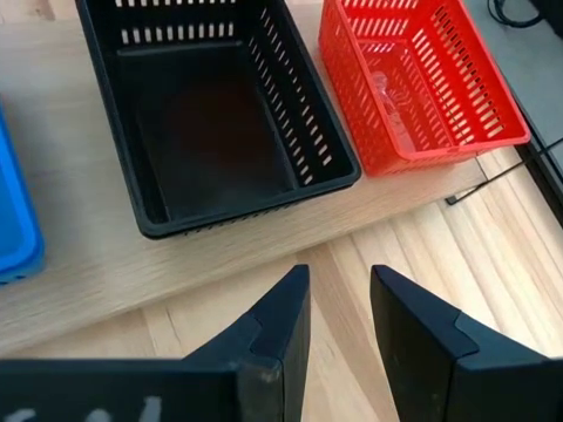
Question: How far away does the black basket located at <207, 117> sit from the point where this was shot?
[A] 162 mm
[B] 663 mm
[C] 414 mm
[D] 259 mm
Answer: D

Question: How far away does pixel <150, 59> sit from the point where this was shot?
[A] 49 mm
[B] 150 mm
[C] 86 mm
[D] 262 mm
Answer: D

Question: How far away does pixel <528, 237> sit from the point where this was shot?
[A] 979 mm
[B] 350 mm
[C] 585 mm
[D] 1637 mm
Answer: B

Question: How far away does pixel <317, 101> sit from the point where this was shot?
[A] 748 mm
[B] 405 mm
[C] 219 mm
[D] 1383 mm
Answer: C

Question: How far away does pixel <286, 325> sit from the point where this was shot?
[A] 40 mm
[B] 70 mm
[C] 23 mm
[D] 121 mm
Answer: B

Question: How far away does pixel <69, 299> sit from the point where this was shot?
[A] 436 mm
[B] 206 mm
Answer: B

